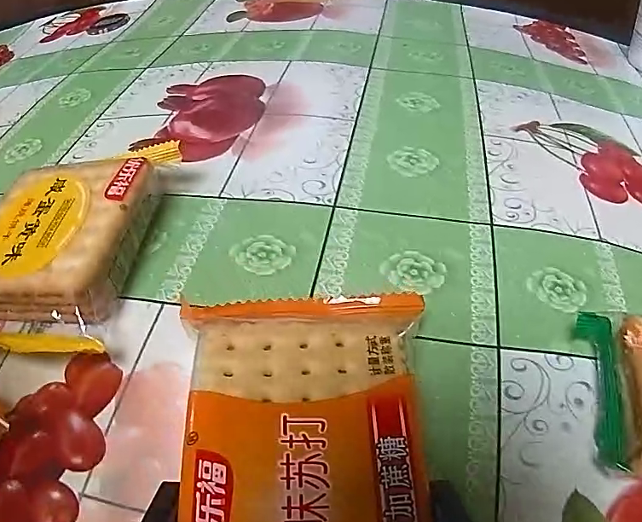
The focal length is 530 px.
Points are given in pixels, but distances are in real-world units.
* **point (279, 189)–point (16, 187) distance:** 10.8 centimeters
* **nearest pick (point (303, 2), point (279, 189)):** Point (279, 189)
* **point (22, 56) distance from viewpoint:** 37.3 centimeters
* **depth to point (425, 247):** 18.5 centimeters
